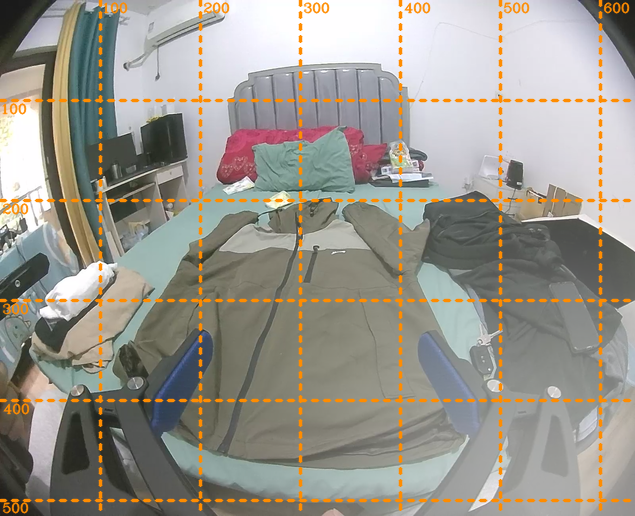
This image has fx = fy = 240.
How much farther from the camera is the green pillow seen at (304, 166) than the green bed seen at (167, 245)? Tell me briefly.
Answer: Approximately 0.44 metres.
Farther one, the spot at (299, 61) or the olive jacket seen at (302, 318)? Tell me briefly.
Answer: It's the spot at (299, 61).
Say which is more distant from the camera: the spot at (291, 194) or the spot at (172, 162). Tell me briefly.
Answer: I think the spot at (172, 162).
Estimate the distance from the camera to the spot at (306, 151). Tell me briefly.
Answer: It's about 1.21 metres away.
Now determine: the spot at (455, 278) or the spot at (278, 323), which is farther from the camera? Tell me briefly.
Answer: The spot at (455, 278) is further.
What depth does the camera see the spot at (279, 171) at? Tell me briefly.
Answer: 1.28 metres from the camera.
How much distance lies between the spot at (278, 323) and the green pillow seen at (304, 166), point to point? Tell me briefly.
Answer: That's roughly 1.00 metres.
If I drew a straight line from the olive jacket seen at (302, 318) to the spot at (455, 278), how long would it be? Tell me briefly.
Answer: I'd say 0.35 metres.
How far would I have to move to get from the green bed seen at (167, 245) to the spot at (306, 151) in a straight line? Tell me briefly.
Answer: ~0.85 metres
